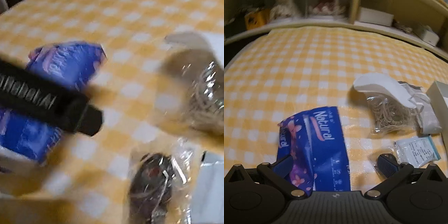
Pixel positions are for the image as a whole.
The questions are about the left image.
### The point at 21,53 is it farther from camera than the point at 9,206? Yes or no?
yes

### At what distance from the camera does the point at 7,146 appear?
approx. 19.9 centimeters

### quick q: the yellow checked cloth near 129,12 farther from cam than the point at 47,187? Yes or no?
yes

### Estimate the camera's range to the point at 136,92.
approx. 28.2 centimeters

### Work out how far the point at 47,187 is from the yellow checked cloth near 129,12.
approx. 27.3 centimeters

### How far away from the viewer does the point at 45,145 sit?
approx. 20.4 centimeters

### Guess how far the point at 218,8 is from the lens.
approx. 36.2 centimeters

